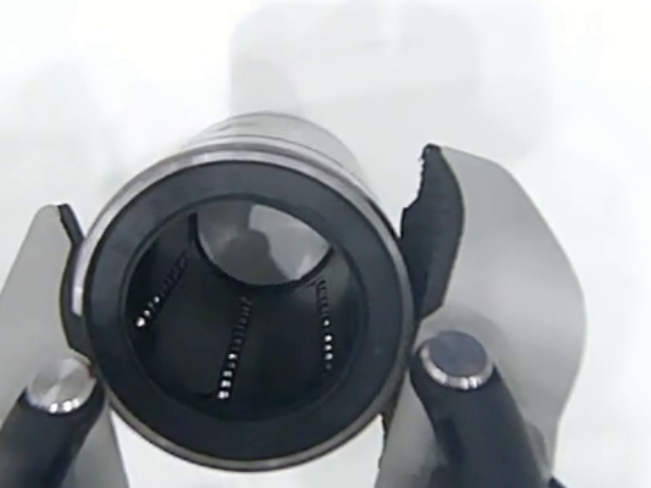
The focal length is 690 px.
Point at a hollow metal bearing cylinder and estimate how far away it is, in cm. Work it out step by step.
Position in the image: (268, 382)
Edges: (172, 154), (322, 454)
Span in pixels = √((322 − 172)² + (454 − 154)²) = 335 px
Physical span ≈ 4.9 cm
Depth = focal length × physical span ÷ span in pixels = 690 × 4.9 ÷ 335 = 10.1 cm
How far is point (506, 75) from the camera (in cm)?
15.4
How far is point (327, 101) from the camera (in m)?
0.161
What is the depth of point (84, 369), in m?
0.092
